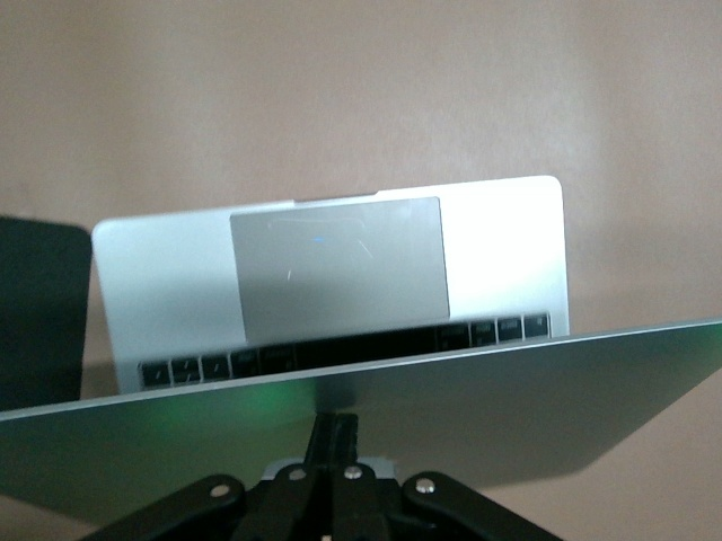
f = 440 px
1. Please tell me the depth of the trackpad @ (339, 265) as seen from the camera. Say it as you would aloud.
twenty-eight centimetres
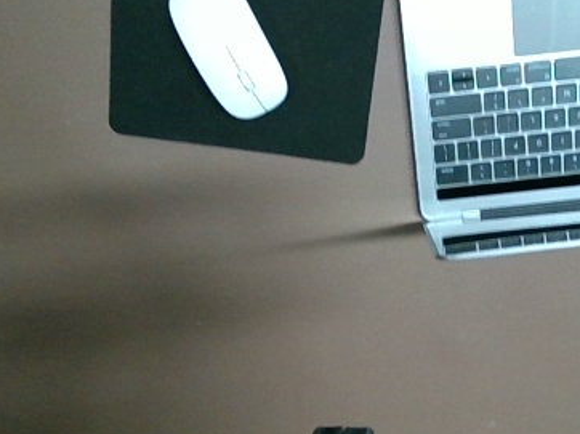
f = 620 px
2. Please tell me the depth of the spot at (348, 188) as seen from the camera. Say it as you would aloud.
fifty-one centimetres
